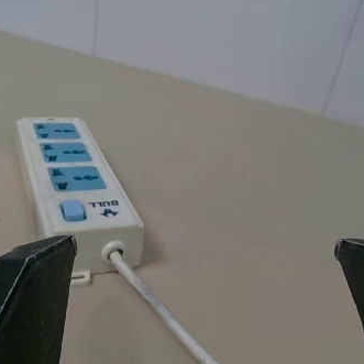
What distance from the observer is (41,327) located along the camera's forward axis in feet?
0.250

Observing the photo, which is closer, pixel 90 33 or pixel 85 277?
pixel 85 277

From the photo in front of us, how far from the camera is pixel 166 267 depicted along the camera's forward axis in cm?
29.2

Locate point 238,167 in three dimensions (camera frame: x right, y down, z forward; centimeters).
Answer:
(6.0, -1.5, 46.8)

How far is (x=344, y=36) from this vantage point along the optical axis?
0.603 meters

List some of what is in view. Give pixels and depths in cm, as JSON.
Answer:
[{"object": "strip", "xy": [76, 190], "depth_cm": 28.4}]

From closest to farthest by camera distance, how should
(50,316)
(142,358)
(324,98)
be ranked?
(50,316) → (142,358) → (324,98)

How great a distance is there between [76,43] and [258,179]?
458 mm

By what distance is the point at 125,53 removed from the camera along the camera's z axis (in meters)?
0.733

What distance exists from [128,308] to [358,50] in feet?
1.678

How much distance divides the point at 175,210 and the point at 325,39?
391 mm

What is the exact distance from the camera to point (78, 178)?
11.85 inches

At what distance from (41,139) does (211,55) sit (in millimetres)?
399

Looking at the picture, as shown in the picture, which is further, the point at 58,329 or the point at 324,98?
the point at 324,98

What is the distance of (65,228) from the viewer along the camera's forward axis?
9.62 inches

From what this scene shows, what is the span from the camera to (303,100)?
648mm

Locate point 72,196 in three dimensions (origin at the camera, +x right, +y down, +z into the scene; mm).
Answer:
(-70, 9, 276)

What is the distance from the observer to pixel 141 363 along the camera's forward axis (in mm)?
216
